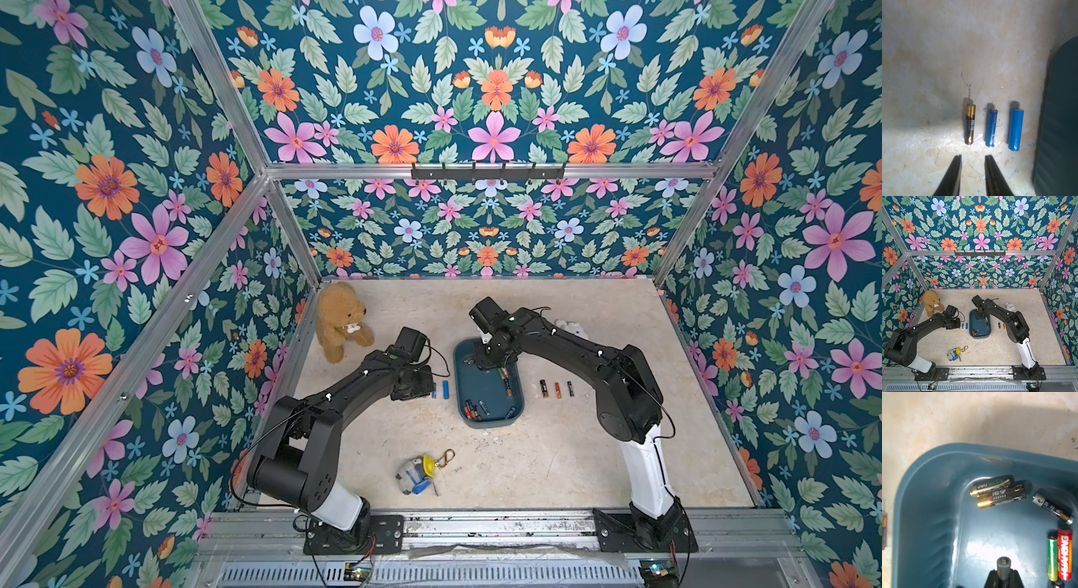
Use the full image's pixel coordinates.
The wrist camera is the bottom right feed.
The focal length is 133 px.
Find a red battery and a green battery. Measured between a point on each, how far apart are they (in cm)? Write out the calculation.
Red battery: pixel (1065, 554), depth ≈ 13.0 cm
Green battery: pixel (1052, 557), depth ≈ 13.5 cm
Offset in the image plane ≈ 1.1 cm
Depth offset = 13.5 − 13.0 = 0.5 cm
Straight-line distance = √(offset in the image plane² + depth offset²) = √(1.1² + 0.5²) = 1.2 cm
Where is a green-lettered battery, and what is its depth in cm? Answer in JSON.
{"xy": [992, 485], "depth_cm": 13.1}
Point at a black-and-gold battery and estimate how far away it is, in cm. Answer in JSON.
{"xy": [1001, 498], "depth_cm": 12.9}
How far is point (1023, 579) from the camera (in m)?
0.151
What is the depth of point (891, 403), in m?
0.146
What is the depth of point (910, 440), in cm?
14.9
